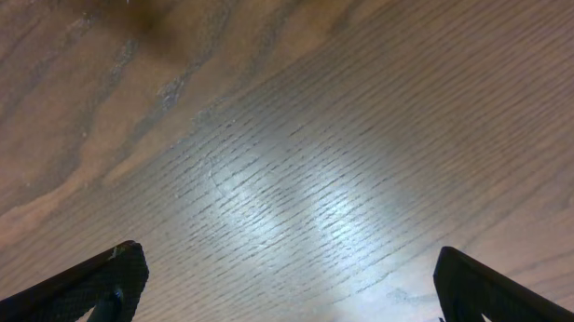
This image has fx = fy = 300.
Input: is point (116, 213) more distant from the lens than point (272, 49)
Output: Yep
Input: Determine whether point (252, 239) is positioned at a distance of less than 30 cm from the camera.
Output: Yep
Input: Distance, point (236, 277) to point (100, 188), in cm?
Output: Approximately 10.3 cm
